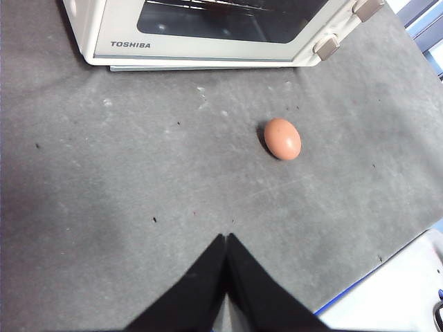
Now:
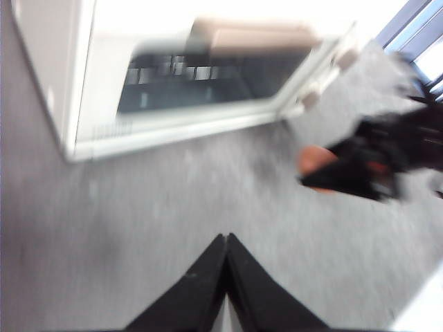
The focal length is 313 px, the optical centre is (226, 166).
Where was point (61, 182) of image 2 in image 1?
[76, 87]
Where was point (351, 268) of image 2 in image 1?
[344, 214]
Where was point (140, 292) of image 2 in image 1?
[146, 198]
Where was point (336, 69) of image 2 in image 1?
[356, 19]
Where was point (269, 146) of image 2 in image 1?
[279, 92]
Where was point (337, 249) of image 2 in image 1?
[333, 196]
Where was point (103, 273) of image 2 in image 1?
[112, 176]
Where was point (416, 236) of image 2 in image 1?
[409, 198]
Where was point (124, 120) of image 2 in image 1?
[145, 30]
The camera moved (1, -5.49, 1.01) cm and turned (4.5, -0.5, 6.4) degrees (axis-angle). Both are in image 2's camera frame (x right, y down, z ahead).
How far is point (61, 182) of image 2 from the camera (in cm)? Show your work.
Same point in image 1: (76, 87)
Lens distortion: small
With the camera's turn undone = (76, 87) rotated by (-4.5, 0.5, -6.4) degrees = (75, 130)
Shift in y = 130 − 182 = -52 px
Pixels from centre = 130 − 166 = -36 px
Depth = (focal length × move down − pixels from centre × move ahead) / shift = (313 × (-5.49) − (-36) × 1.01) / (-52) = (-1718.37 − (-36.36)) / (-52) = -1682.01 / (-52) = 32.3 cm
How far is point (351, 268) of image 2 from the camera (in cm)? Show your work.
Same point in image 1: (344, 214)
Lens distortion: small
With the camera's turn undone = (344, 214) rotated by (-4.5, 0.5, -6.4) degrees = (355, 226)
Shift in y = 226 − 268 = -42 px
Pixels from centre = 226 − 166 = 60 px
Depth = (focal length × move down − pixels from centre × move ahead) / shift = (313 × (-5.49) − 60 × 1.01) / (-42) = (-1718.37 − 60.6) / (-42) = -1778.97 / (-42) = 42.4 cm
